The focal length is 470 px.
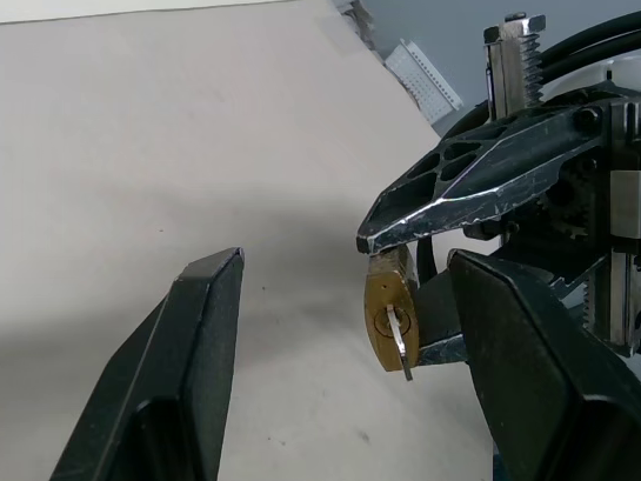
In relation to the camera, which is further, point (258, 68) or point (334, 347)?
point (258, 68)

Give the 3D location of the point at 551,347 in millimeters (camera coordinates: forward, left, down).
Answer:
(68, -33, 16)

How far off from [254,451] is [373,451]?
7.9 centimetres

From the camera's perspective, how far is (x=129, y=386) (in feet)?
0.20

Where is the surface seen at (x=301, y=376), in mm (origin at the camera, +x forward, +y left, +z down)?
(238, 10, 70)

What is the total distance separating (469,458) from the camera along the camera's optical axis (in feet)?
1.01

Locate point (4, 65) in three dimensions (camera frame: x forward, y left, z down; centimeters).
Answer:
(20.4, 14.5, -8.0)

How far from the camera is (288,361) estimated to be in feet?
0.78

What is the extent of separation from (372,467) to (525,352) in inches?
7.71

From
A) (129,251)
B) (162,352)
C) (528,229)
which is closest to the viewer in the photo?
(162,352)

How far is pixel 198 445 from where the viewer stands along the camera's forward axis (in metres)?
0.07

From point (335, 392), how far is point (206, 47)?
259mm

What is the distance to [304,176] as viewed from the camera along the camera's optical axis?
34.2cm

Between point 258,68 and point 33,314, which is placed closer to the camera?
point 33,314

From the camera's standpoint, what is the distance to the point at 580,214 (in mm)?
132

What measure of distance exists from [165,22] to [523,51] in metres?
0.27

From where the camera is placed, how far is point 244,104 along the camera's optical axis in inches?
13.21

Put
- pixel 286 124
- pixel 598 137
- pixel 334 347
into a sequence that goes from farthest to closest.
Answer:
pixel 286 124 → pixel 334 347 → pixel 598 137

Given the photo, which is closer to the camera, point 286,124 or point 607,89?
point 607,89

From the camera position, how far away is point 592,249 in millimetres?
131

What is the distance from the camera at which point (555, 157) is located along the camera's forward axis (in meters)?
0.11

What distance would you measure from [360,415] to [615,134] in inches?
7.52

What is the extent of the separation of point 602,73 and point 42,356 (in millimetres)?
204
